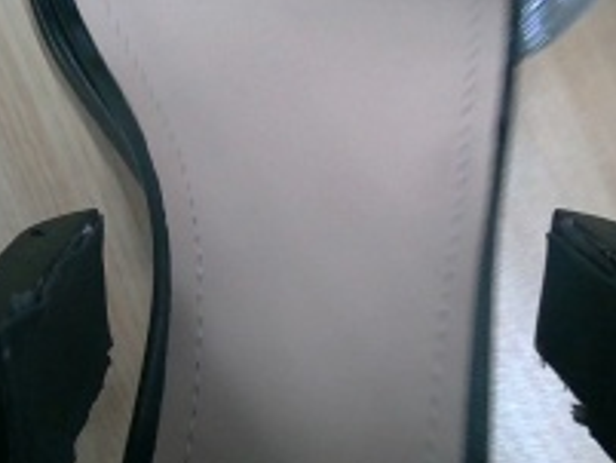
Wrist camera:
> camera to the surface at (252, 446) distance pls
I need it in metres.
That's 0.124 m.
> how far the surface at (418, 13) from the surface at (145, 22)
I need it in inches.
About 2.0 in, straight-line.
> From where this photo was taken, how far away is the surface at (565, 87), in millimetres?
Depth: 130 mm.
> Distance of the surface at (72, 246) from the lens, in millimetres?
Depth: 83 mm.
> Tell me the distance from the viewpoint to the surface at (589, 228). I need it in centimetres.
Depth: 9.2 cm.
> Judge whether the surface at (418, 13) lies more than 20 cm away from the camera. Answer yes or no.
no
